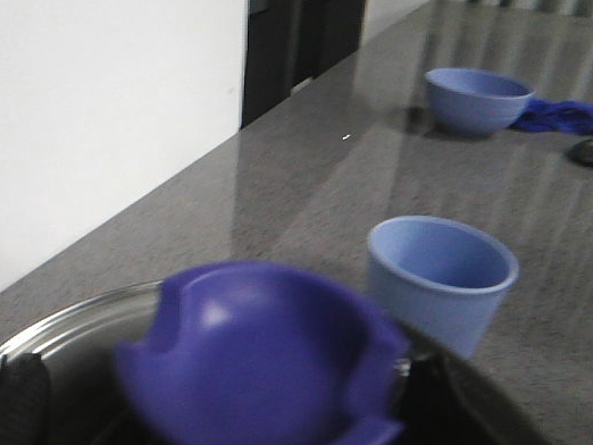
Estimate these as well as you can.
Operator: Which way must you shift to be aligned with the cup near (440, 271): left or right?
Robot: right
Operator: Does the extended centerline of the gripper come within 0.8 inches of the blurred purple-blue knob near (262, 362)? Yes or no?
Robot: yes
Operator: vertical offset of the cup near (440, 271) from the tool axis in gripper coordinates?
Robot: down 2.9 inches
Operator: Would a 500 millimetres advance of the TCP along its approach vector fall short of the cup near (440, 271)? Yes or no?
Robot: no
